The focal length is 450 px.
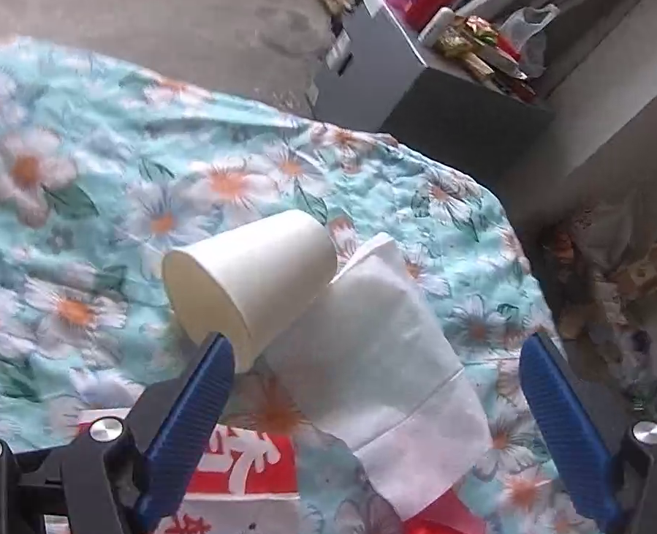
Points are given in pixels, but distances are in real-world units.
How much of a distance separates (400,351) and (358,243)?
89mm

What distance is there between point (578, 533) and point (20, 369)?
1.386ft

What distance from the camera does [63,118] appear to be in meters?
0.27

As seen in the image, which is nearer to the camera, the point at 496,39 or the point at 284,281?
the point at 284,281

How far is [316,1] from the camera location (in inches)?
66.57

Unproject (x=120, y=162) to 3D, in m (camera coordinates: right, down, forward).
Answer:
(-0.144, -0.068, 0.280)

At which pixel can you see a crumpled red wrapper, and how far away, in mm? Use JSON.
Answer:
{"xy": [445, 529], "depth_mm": 233}

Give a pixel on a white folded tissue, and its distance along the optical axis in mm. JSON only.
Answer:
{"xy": [394, 380], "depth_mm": 284}

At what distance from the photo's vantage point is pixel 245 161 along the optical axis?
0.33 meters

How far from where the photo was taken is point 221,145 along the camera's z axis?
1.066ft

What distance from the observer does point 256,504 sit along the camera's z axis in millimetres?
171

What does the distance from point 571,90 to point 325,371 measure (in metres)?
1.34

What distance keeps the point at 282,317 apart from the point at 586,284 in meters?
1.36

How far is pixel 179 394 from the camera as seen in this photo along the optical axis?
94mm

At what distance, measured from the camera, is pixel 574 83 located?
118.4cm

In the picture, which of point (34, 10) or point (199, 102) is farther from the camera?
point (34, 10)

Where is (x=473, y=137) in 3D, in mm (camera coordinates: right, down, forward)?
(383, -342, 1122)

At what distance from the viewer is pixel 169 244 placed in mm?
271

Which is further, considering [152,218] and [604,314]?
[604,314]
